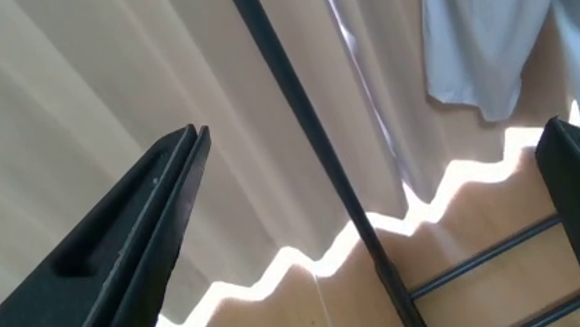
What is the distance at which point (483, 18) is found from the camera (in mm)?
597

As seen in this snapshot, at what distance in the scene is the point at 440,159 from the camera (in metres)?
0.87

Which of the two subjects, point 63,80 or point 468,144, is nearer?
point 63,80

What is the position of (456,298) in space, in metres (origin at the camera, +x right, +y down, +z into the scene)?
(0.310, 0.252, 0.821)

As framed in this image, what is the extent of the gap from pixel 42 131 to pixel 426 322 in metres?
0.69

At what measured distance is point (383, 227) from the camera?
983mm

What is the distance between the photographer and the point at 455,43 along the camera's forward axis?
2.246 ft

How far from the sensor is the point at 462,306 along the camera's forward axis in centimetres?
80.6

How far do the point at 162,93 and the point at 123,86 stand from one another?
1.98 inches

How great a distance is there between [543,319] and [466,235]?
0.22 m

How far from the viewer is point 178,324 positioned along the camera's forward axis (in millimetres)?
1027

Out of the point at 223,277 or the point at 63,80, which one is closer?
the point at 63,80

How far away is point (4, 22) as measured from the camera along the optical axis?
563 millimetres

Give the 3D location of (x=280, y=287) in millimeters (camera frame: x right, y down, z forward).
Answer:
(-20, 271, 1007)

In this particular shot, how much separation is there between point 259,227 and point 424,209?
34.9 cm

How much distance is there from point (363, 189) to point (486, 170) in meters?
0.28

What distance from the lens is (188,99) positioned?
665 millimetres

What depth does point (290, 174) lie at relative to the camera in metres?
0.81

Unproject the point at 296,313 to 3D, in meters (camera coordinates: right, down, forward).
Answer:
(0.016, 0.310, 0.946)

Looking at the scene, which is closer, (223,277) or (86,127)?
(86,127)
